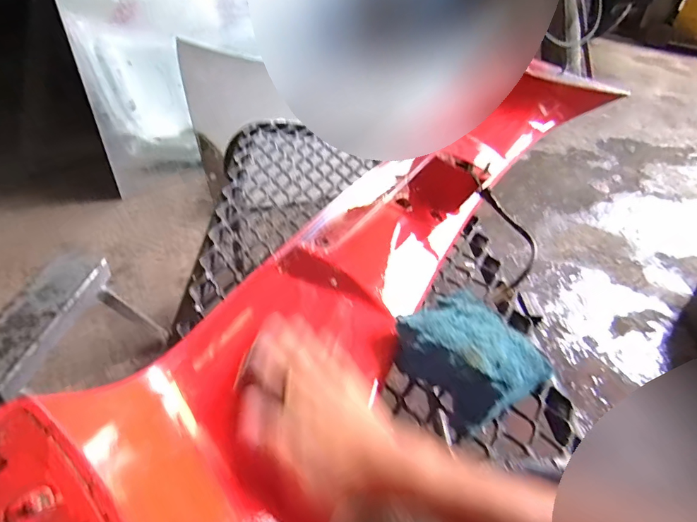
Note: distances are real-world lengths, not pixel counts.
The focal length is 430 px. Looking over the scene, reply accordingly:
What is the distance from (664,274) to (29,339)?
183.8cm

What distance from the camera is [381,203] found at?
555 mm

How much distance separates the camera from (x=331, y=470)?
0.258m

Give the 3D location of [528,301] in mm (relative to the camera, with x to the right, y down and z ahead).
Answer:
(518, 117, 1251)

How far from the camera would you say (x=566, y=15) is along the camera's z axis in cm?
212.9

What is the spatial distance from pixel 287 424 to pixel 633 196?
89.85 inches

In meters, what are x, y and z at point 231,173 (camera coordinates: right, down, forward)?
(-0.180, -0.135, 0.666)

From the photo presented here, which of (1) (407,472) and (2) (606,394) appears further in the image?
(2) (606,394)

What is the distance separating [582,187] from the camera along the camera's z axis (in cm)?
203.4

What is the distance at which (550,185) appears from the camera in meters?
2.047

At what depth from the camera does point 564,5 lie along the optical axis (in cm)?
208.1

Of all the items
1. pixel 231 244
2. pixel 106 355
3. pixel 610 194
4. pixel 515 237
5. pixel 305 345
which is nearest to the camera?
pixel 305 345

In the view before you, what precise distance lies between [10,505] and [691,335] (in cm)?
146.9

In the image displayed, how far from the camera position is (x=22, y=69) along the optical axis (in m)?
1.545

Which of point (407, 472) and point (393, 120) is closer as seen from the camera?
point (407, 472)

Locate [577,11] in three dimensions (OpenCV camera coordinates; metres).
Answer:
(1.115, -1.217, 2.119)

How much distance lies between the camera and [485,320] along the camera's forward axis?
40.1 centimetres

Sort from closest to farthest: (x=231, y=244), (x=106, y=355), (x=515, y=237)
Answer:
(x=231, y=244), (x=106, y=355), (x=515, y=237)

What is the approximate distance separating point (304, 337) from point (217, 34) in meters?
1.596

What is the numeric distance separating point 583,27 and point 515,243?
1.456m

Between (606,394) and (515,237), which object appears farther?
(515,237)

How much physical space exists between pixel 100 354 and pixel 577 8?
8.086 ft

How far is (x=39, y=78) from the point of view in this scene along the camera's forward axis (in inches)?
61.72
